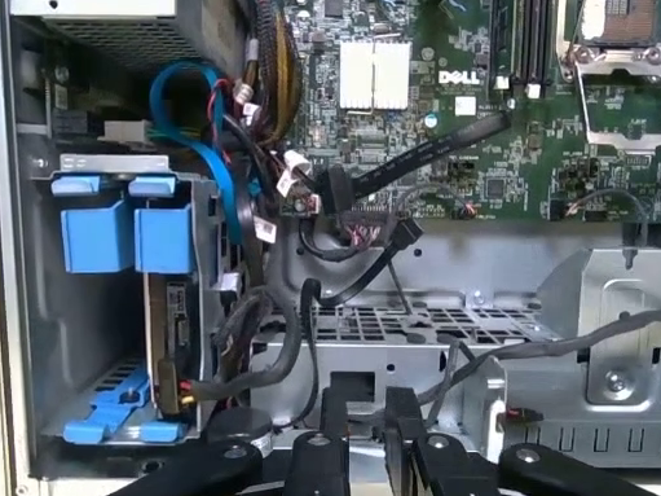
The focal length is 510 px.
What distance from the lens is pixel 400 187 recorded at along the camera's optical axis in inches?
13.30

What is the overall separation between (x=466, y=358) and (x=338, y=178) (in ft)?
0.494

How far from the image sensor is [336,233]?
1.142ft

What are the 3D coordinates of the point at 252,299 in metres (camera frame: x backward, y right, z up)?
(-0.231, -0.035, -0.023)

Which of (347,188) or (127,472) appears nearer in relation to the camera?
(347,188)

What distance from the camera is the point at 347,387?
0.276 meters

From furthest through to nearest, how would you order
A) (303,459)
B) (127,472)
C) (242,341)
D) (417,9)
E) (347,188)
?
(417,9) > (242,341) > (127,472) > (347,188) > (303,459)

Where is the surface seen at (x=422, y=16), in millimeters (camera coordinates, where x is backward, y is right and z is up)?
(-324, 58, 147)

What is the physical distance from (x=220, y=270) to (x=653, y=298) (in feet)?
0.734

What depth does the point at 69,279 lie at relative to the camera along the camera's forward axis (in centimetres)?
24.1

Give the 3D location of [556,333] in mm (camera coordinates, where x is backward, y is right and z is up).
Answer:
(-290, 129, -49)

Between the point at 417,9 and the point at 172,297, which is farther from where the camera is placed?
the point at 417,9

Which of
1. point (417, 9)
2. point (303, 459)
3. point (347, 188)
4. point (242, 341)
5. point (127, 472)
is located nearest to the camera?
point (303, 459)

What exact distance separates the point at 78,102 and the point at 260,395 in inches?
6.54

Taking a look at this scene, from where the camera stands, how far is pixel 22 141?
0.202m

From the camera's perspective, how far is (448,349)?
27.0 cm

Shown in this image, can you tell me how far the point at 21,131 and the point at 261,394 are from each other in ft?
0.538

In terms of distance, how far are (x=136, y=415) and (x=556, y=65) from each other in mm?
319

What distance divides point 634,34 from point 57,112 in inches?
13.25

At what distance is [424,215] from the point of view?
1.118 ft

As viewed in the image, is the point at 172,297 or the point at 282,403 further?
the point at 282,403

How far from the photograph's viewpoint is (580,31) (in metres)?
0.323

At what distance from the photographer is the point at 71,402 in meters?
0.244
